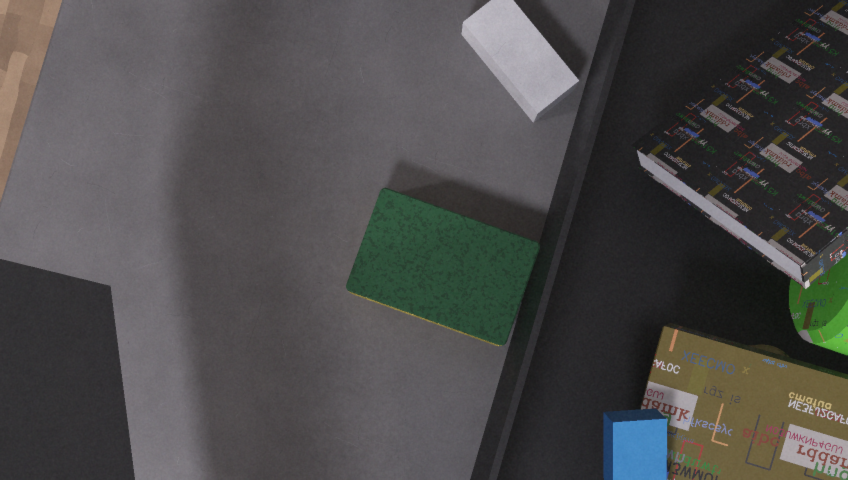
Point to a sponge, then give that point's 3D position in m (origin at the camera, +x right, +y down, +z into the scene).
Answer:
[443,267], at (0.013, 0.018, 0.900)

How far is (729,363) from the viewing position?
834 millimetres

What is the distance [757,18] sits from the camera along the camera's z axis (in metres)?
0.954

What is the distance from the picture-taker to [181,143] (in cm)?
94.8

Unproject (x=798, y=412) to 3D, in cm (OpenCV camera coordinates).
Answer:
(22.6, 10.4, 82.4)

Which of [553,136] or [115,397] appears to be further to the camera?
[553,136]

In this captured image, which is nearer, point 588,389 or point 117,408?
point 117,408

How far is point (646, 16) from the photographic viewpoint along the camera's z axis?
954mm

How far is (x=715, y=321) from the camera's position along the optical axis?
36.80 inches

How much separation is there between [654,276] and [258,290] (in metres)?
0.272

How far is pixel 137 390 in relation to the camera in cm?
93.3

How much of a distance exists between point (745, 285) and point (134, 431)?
0.429 m

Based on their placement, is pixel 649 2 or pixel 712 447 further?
pixel 649 2

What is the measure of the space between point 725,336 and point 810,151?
6.50 inches

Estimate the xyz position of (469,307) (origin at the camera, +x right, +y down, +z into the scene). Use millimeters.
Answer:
(30, 44, 898)

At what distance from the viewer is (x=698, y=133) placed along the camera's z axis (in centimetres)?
85.9

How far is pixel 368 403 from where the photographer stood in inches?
36.71

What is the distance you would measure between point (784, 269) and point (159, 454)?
0.431m
